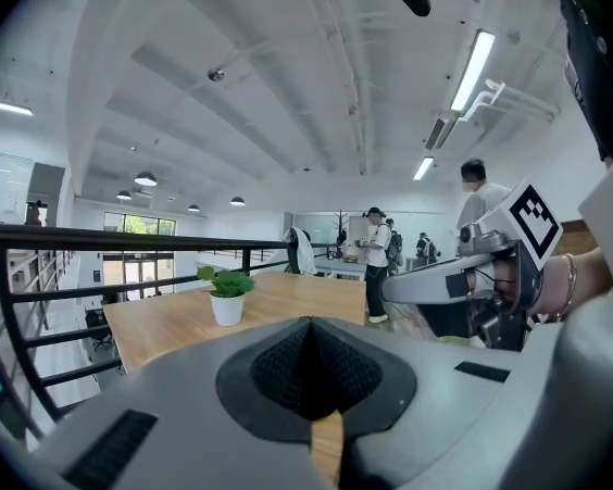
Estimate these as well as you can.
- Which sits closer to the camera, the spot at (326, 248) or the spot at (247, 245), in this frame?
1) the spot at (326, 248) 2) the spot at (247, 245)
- 2
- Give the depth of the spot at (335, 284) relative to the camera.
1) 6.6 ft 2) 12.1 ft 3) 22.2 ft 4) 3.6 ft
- 4
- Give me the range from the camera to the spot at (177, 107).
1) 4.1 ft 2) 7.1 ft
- 2
